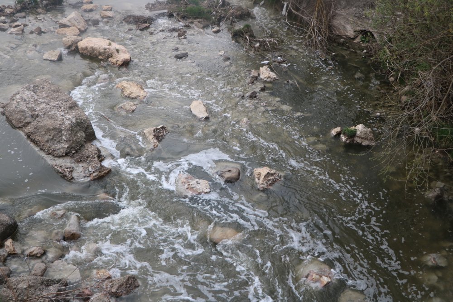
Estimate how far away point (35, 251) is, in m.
5.56
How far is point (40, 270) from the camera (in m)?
5.29
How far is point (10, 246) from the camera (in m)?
5.57
